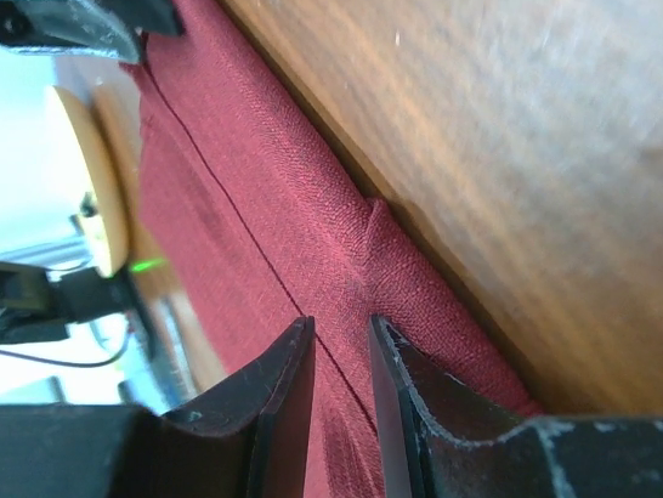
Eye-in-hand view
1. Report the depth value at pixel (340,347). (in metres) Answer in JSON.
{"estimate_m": 0.166}
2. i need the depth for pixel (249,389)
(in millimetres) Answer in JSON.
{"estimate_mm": 88}
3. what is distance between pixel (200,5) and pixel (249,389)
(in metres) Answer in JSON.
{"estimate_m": 0.160}
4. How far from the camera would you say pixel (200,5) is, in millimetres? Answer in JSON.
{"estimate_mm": 188}
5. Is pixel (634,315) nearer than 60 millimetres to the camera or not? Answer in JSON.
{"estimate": false}
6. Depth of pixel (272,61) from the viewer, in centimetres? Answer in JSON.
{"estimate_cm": 16.9}
